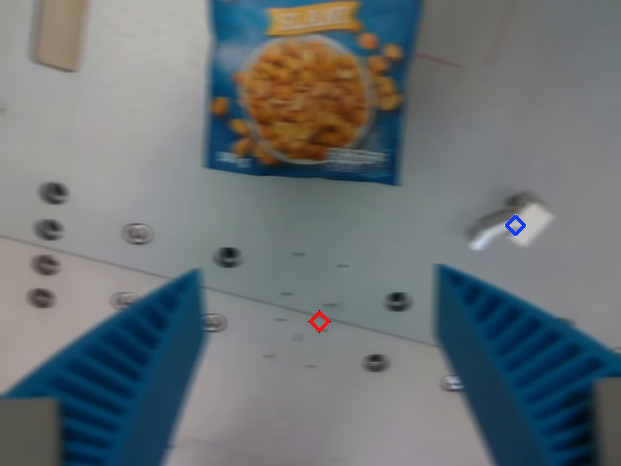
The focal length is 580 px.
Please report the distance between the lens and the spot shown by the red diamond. 485 mm
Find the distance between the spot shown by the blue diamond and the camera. 428 mm
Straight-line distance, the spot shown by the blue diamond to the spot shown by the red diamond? 172 mm
